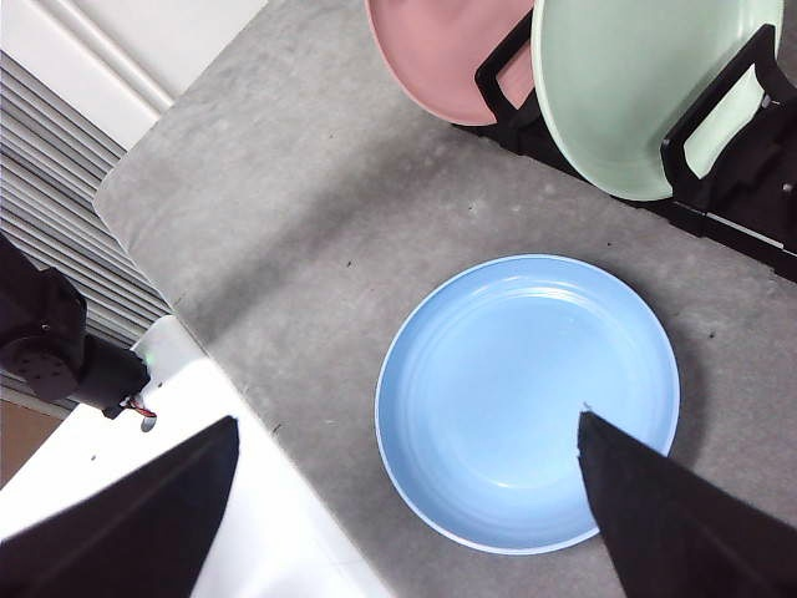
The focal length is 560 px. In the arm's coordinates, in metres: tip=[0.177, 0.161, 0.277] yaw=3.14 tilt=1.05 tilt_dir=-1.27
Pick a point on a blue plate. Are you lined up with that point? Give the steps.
Blue plate: pixel (527, 339)
Spot straight below the gripper: (620, 587)
Gap right in the picture ≈ -0.028 m
Gap up in the picture ≈ 0.154 m
Picture right, in the arm's axes = (cos(yaw), sin(yaw)) = (cos(3.14), sin(3.14)) = (-1.000, 0.002)
Picture up, in the arm's axes = (-sin(yaw), cos(yaw)) = (-0.002, -1.000)
Move = gap right × picture right + gap up × picture up = -0.028 × (-1.000, 0.002) + 0.154 × (-0.002, -1.000) = (0.028, -0.154) m
Target = tip + move = (0.177, 0.161) + (0.028, -0.154) = (0.205, 0.007) m
Length of the move = √(0.028² + (-0.154)²) = 0.157 m
Lined up (within 0.02 m)? 0.157 ≥ 0.02, so no
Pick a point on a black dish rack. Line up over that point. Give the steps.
Black dish rack: pixel (740, 206)
Spot straight below the gripper: (620, 587)
Gap right in the picture ≈ 0.124 m
Gap up in the picture ≈ 0.214 m
Picture right, in the arm's axes = (cos(yaw), sin(yaw)) = (cos(3.14), sin(3.14)) = (-1.000, 0.002)
Picture up, in the arm's axes = (-sin(yaw), cos(yaw)) = (-0.002, -1.000)
Move = gap right × picture right + gap up × picture up = 0.124 × (-1.000, 0.002) + 0.214 × (-0.002, -1.000) = (-0.124, -0.214) m
Target = tip + move = (0.177, 0.161) + (-0.124, -0.214) = (0.053, -0.053) m
Length of the move = √((-0.124)² + (-0.214)²) = 0.247 m
Lined up to begin with (within 0.02 m)? 0.247 ≥ 0.02, so no
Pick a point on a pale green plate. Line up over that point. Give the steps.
Pale green plate: pixel (620, 65)
Spot straight below the gripper: (620, 587)
Gap right in the picture ≈ 0.077 m
Gap up in the picture ≈ 0.280 m
Picture right, in the arm's axes = (cos(yaw), sin(yaw)) = (cos(3.14), sin(3.14)) = (-1.000, 0.002)
Picture up, in the arm's axes = (-sin(yaw), cos(yaw)) = (-0.002, -1.000)
Move = gap right × picture right + gap up × picture up = 0.077 × (-1.000, 0.002) + 0.280 × (-0.002, -1.000) = (-0.078, -0.280) m
Target = tip + move = (0.177, 0.161) + (-0.078, -0.280) = (0.099, -0.119) m
Length of the move = √((-0.078)² + (-0.280)²) = 0.291 m
Lined up to begin with (within 0.02 m)? 0.291 ≥ 0.02, so no
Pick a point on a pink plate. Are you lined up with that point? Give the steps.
Pink plate: pixel (432, 42)
Spot straight below the gripper: (620, 587)
Gap right in the picture ≈ -0.052 m
Gap up in the picture ≈ 0.398 m
Picture right, in the arm's axes = (cos(yaw), sin(yaw)) = (cos(3.14), sin(3.14)) = (-1.000, 0.002)
Picture up, in the arm's axes = (-sin(yaw), cos(yaw)) = (-0.002, -1.000)
Move = gap right × picture right + gap up × picture up = -0.052 × (-1.000, 0.002) + 0.398 × (-0.002, -1.000) = (0.051, -0.398) m
Target = tip + move = (0.177, 0.161) + (0.051, -0.398) = (0.228, -0.237) m
Length of the move = √(0.051² + (-0.398)²) = 0.401 m
Lined up (within 0.02 m)? 0.401 ≥ 0.02, so no
